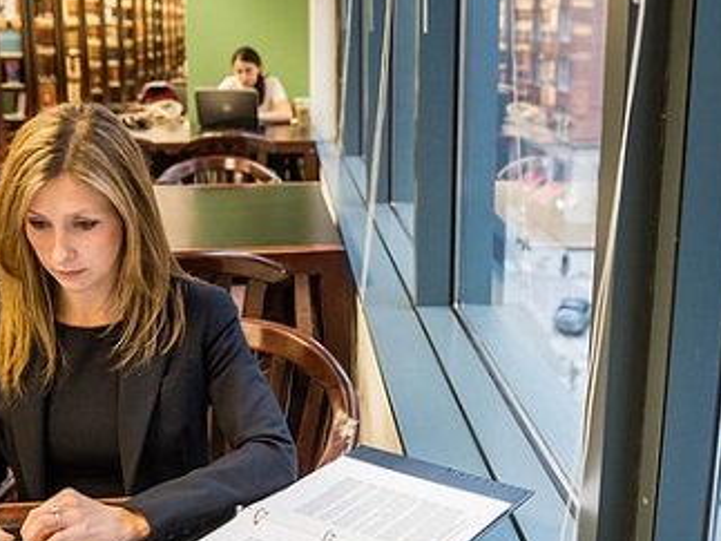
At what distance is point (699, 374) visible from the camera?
919mm

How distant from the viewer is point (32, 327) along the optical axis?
153 centimetres

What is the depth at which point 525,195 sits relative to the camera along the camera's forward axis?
7.53 feet

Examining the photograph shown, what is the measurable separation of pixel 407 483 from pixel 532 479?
0.30m

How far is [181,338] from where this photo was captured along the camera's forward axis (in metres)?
1.54

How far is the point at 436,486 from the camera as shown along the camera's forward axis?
4.19 feet

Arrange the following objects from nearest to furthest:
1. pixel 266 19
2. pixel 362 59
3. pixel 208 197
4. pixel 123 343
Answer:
pixel 123 343
pixel 208 197
pixel 362 59
pixel 266 19

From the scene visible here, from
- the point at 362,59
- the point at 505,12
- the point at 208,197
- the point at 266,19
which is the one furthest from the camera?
the point at 266,19

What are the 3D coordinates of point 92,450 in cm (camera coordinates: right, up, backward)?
(-39, -27, -155)

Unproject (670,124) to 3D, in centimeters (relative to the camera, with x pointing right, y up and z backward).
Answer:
(28, 13, -89)

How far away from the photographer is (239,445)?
143cm

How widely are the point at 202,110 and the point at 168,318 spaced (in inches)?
160

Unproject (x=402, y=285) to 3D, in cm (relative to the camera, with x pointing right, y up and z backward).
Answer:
(12, -4, -279)

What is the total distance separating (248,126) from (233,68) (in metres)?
1.47

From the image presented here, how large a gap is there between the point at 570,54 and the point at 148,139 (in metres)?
3.36

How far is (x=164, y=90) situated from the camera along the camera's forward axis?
29.0 ft

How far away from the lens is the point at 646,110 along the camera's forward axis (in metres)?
0.90

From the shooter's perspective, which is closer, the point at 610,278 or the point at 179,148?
the point at 610,278

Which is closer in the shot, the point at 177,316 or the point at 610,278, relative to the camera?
the point at 610,278

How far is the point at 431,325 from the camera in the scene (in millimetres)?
2377

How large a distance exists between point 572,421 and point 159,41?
64.4 ft

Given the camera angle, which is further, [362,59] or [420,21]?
[362,59]

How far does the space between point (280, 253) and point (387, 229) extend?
70cm
